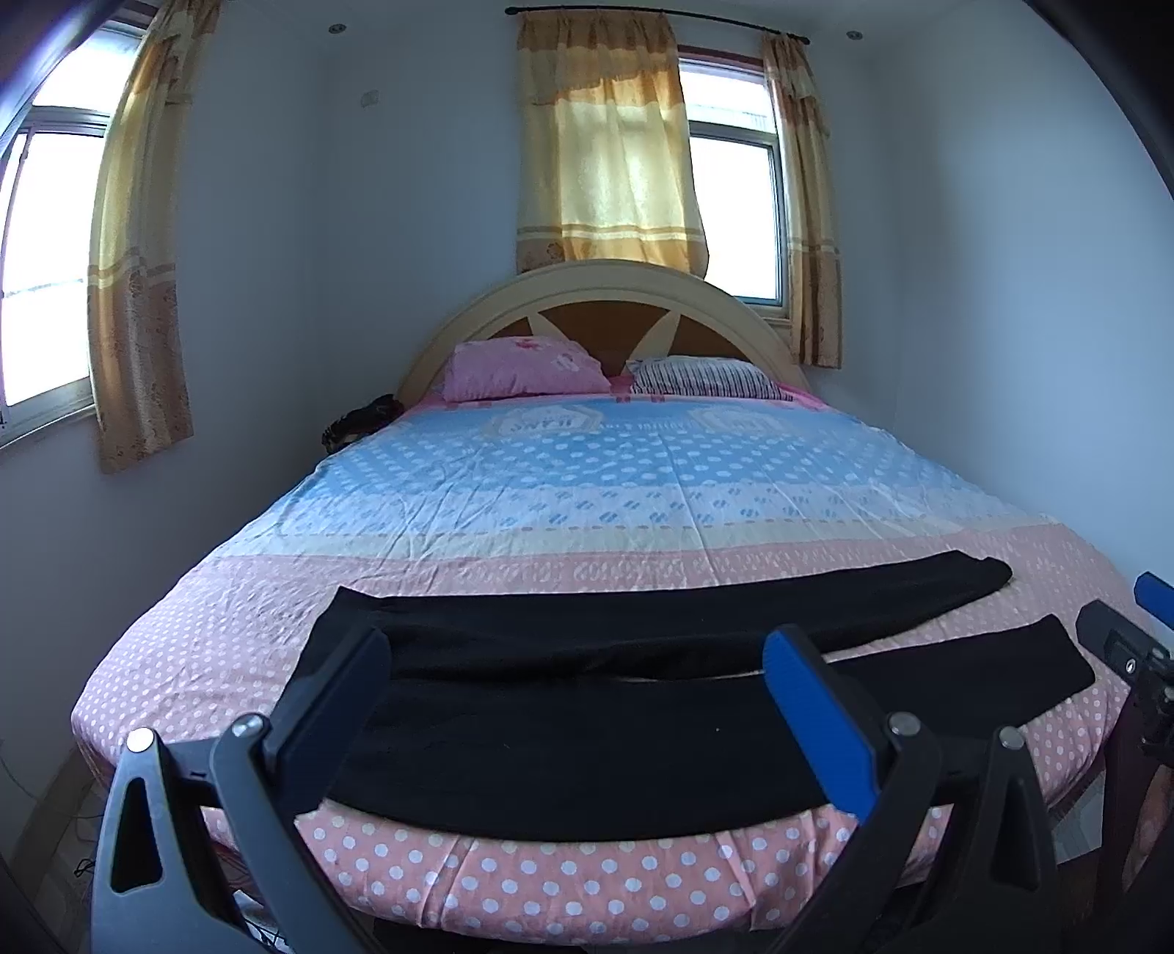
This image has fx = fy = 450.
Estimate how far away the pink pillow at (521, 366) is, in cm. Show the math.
Real size ≈ 56.6 cm
Edge pixels: (445, 371), (598, 362)
Size in the image = sqrt((598 - 445)^2 + (371 - 362)^2) = 153 px
Depth = focal length * real size / size in the image = 450 * 56.6 / 153 = 166.5 cm
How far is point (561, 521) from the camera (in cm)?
65.1
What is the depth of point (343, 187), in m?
1.61
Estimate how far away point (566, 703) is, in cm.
32.6
